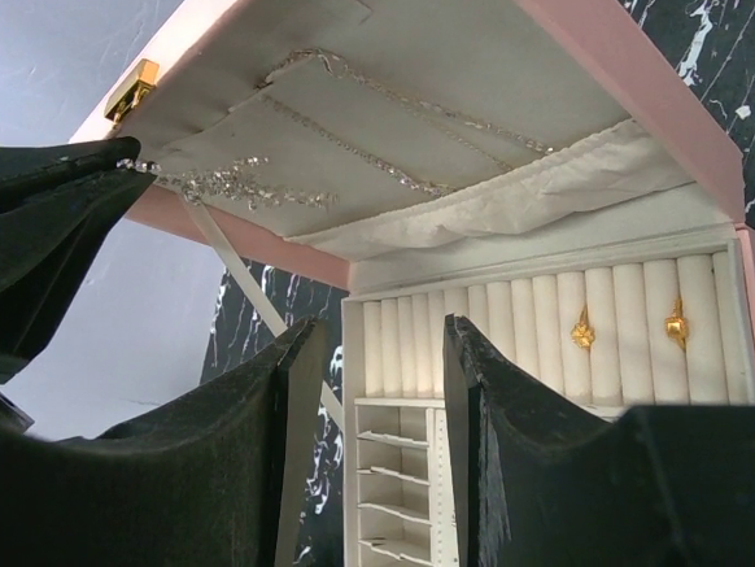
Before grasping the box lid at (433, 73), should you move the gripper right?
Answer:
yes
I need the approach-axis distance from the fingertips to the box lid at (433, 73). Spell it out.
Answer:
seven centimetres
